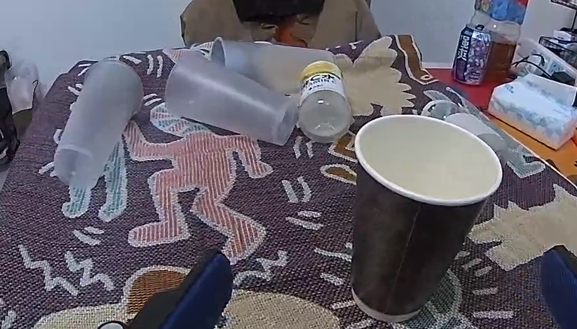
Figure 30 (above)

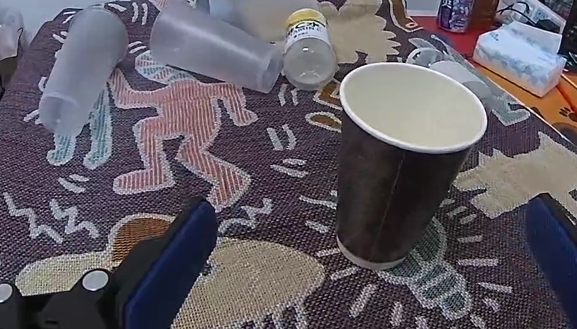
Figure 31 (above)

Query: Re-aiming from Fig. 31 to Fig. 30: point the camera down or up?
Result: up
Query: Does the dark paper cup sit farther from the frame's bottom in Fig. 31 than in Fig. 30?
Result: yes
